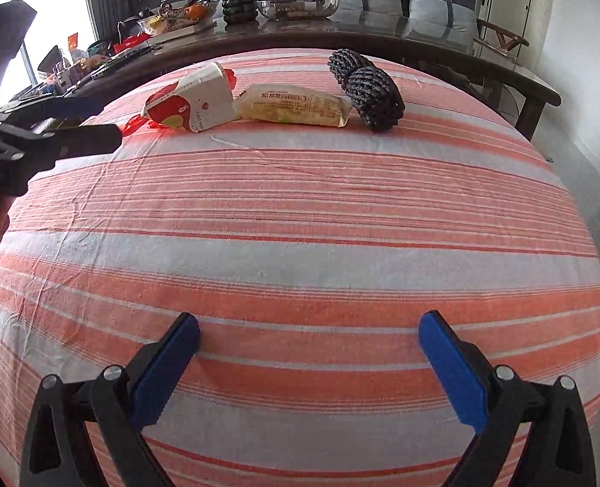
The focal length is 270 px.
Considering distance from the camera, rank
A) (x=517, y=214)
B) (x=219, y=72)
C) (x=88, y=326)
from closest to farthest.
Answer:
(x=88, y=326), (x=517, y=214), (x=219, y=72)

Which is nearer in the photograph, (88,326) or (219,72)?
(88,326)

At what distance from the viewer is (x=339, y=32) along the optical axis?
1.212 ft

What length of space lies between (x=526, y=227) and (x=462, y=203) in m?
0.06

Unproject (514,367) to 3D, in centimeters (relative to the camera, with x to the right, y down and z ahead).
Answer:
(10.7, 6.2, 8.9)

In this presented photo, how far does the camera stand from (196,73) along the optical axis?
190 mm

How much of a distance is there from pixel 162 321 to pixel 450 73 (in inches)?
44.73

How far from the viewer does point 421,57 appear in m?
0.38

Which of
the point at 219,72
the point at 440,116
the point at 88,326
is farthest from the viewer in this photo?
the point at 440,116

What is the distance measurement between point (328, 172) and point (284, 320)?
0.334 ft

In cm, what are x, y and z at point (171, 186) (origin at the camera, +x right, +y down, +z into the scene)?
(-9.1, -4.0, 16.9)

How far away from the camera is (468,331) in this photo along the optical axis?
0.10m

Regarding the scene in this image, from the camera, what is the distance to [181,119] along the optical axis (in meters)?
0.20

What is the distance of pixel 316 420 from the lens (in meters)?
0.09

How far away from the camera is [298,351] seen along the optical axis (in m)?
0.10

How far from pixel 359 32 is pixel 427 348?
0.52 meters

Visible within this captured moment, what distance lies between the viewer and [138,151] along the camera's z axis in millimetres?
203

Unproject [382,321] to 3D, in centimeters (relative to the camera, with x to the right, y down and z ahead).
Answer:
(3.7, 3.5, 11.1)

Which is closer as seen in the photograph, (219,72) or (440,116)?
(219,72)

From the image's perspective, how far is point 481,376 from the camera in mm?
61

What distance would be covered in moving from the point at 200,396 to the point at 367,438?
0.07 meters

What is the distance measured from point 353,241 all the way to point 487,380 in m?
0.09
